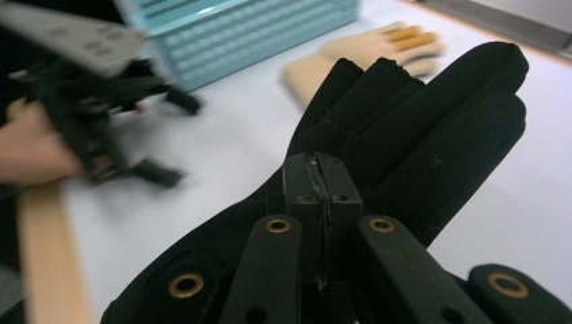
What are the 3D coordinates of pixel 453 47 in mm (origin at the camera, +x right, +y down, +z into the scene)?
(207, -140, 355)

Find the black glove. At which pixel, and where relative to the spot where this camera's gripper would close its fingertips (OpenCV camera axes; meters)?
(433,122), offset (0.051, -0.025, 0.005)

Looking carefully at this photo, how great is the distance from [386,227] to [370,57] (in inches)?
11.54

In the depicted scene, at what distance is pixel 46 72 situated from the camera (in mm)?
200

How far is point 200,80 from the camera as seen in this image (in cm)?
34.9

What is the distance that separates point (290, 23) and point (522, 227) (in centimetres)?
31.5

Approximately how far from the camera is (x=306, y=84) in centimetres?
31.6

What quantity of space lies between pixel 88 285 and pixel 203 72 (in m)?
0.241

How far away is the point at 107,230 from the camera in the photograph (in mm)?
255

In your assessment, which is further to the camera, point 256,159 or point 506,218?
point 256,159

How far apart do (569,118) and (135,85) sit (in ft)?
1.312

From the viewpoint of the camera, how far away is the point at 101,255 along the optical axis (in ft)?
0.791

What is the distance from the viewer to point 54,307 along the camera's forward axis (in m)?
0.220

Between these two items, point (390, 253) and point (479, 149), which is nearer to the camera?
point (390, 253)

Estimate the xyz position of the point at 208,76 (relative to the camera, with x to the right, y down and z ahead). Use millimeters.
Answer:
(-92, -104, 351)

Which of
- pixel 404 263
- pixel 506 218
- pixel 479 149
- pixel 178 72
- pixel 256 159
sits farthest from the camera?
pixel 178 72

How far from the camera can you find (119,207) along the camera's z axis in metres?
0.267

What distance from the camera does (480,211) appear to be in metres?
0.228
